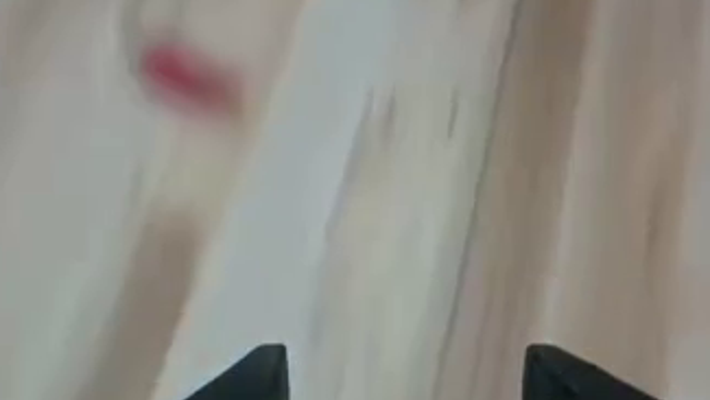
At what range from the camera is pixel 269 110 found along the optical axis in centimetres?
30.8

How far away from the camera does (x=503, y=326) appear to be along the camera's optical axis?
25.5cm

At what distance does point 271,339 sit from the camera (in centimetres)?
25.9

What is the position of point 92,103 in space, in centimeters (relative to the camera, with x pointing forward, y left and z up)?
(31.7, 11.7, 4.2)

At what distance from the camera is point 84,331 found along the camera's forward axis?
10.43 inches

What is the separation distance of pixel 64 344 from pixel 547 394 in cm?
22.0

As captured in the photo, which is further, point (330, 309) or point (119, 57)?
point (119, 57)

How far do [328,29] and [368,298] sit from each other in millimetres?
131

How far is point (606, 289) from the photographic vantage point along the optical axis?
259 mm

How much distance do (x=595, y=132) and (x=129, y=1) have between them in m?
0.22

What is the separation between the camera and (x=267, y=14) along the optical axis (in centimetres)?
33.4

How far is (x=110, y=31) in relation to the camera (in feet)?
1.10

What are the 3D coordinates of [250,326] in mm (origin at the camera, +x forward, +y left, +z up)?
(262, 39, -48)

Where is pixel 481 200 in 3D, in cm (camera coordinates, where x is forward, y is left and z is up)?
(28.1, -5.0, 0.0)

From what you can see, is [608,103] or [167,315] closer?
[167,315]

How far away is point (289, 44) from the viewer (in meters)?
0.33

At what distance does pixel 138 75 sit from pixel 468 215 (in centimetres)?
16.1

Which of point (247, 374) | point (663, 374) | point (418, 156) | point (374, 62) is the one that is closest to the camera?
point (247, 374)

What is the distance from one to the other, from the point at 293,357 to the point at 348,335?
2.1cm

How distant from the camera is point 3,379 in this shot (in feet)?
0.85

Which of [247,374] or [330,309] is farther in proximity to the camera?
[330,309]

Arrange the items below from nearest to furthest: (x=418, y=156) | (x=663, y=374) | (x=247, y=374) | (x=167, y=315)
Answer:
(x=247, y=374) < (x=663, y=374) < (x=167, y=315) < (x=418, y=156)

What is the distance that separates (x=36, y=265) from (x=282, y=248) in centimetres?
10.0
